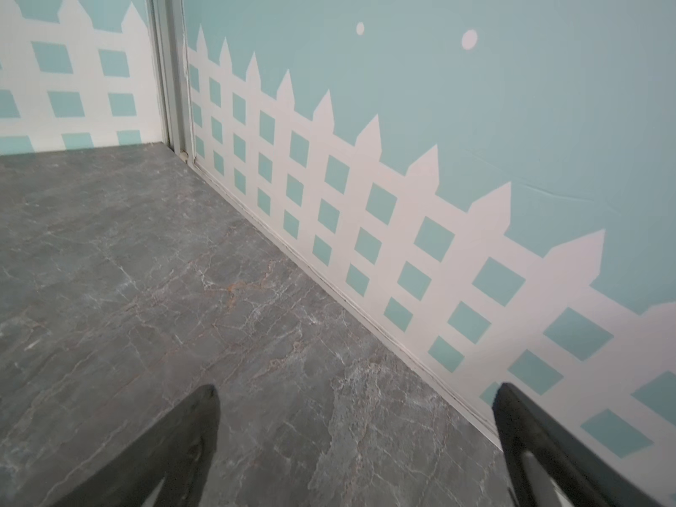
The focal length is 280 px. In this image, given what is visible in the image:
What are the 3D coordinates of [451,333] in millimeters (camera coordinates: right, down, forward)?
(111, 73, 270)

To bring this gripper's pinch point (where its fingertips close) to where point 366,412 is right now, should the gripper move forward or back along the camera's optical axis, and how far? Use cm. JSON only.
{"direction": "forward", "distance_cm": 12.5}

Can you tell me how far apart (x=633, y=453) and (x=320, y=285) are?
288 millimetres

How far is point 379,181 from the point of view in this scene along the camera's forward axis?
273 mm

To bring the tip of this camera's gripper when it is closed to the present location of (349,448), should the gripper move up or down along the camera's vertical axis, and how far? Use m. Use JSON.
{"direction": "down", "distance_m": 0.078}

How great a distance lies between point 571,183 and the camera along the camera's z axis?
17.3cm

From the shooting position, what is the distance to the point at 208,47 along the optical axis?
38.4 centimetres

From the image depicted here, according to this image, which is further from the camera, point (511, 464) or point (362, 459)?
point (362, 459)

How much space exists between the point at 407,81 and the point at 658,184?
174mm

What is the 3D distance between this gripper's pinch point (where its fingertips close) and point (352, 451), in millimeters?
129

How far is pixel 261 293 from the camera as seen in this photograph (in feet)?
0.963

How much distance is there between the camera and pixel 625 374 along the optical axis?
187mm

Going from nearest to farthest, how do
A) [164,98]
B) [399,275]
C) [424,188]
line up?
1. [424,188]
2. [399,275]
3. [164,98]

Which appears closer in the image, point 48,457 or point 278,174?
point 48,457

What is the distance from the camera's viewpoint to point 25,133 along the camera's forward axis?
0.385 metres

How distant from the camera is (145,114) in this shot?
462 mm

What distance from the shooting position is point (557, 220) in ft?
0.608

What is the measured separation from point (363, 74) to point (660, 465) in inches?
14.12

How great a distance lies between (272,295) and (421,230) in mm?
160

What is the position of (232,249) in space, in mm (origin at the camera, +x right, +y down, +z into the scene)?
(-119, -5, 334)

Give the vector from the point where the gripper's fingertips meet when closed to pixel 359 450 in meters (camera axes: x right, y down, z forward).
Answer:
(0.008, 0.079, 0.104)

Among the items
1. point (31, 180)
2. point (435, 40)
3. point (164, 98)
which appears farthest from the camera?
point (164, 98)

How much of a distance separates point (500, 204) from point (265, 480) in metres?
0.235

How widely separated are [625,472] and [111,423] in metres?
0.362

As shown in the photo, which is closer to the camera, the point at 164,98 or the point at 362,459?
the point at 362,459

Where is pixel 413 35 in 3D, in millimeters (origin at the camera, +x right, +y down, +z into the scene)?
(58, -155, 209)

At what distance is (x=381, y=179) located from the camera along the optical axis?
27.1 cm
